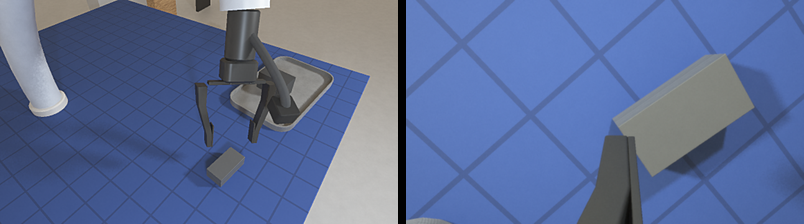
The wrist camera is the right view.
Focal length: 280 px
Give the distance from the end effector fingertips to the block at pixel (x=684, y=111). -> approx 2.3 in
